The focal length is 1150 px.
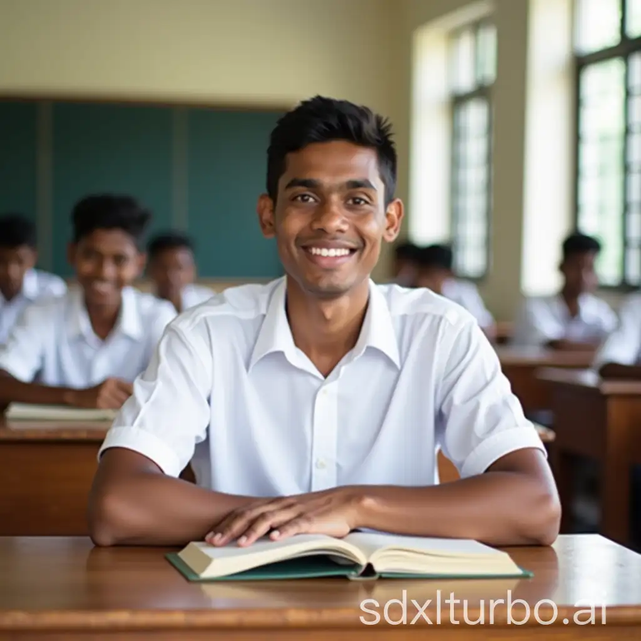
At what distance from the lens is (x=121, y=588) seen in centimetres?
124

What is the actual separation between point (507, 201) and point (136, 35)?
10.9 ft

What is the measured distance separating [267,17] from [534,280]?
330 cm

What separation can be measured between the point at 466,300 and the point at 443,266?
838mm

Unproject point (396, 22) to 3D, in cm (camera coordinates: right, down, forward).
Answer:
(60, -236, 908)

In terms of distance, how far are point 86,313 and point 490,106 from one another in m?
5.15

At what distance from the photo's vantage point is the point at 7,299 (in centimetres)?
546

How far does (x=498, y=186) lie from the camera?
7281 mm

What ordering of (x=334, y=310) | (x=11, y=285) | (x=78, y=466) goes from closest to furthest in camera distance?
(x=334, y=310), (x=78, y=466), (x=11, y=285)

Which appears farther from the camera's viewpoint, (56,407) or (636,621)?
(56,407)

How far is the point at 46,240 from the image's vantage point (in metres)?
8.59

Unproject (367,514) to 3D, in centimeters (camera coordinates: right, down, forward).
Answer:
(6, 25, 148)

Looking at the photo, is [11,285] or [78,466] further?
[11,285]

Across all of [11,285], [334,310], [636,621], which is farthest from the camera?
[11,285]

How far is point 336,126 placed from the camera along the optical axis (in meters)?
1.78

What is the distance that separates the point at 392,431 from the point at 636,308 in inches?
116

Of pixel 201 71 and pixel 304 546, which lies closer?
pixel 304 546

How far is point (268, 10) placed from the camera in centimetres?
886

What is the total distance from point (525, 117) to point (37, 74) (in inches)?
148

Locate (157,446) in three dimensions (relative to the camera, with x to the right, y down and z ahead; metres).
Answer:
(-0.24, 0.18, 1.68)

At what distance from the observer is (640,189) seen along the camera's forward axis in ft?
20.4

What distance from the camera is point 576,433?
4.04 meters

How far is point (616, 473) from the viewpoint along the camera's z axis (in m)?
3.77
